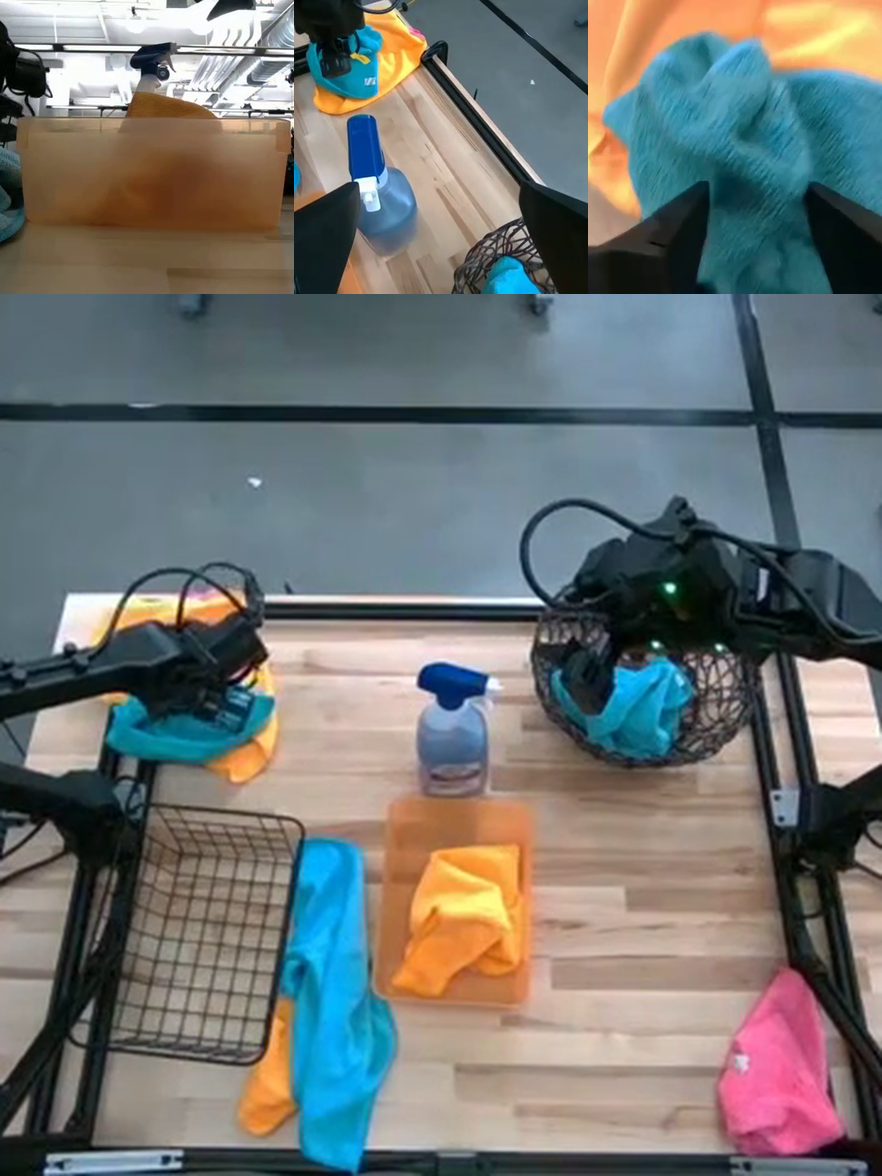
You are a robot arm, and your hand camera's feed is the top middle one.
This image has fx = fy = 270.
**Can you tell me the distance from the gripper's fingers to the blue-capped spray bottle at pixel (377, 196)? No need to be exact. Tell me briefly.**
Distance is 11 cm.

